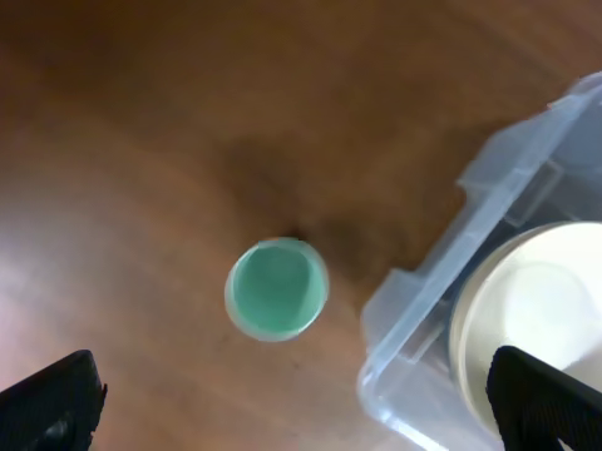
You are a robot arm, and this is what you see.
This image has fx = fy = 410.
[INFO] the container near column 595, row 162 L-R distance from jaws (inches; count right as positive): 10
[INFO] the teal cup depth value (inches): 15
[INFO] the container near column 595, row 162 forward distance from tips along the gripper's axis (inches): 10
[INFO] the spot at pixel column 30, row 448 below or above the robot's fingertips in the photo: below
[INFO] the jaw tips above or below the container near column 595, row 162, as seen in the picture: below
